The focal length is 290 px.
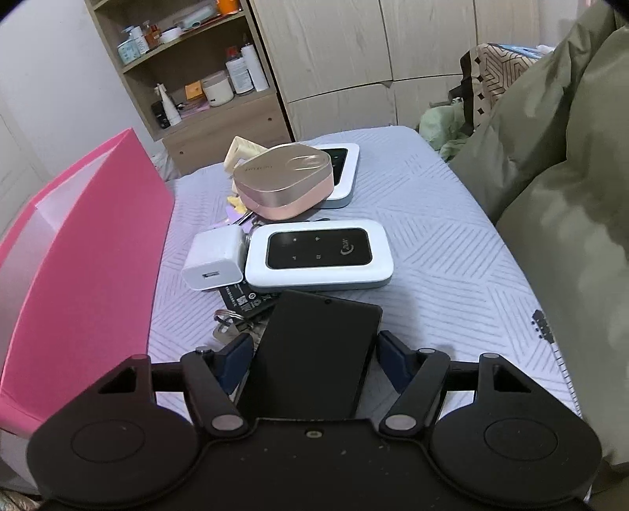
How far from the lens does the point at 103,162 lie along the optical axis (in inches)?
7.34

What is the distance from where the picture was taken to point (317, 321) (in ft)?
0.535

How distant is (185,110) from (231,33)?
368 millimetres

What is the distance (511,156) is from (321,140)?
0.262 m

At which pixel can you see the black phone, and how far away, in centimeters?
(315, 354), 15.1 centimeters

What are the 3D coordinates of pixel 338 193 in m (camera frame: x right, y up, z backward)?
(0.022, 0.067, -0.242)

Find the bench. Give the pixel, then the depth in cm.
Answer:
[440,252], 19.6 cm

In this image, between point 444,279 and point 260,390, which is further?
point 444,279

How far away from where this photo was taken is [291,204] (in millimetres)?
215

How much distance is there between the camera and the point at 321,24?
655 millimetres

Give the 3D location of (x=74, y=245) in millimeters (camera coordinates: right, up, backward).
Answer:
(-152, 17, -141)

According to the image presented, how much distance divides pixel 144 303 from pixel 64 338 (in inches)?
3.77

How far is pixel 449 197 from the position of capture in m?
0.231

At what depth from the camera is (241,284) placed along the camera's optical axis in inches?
7.90

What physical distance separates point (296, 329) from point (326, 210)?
12.4 cm

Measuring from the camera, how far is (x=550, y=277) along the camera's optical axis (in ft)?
0.687

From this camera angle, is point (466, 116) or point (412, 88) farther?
point (412, 88)

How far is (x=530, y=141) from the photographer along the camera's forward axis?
26.7cm

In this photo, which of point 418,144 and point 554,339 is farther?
point 418,144
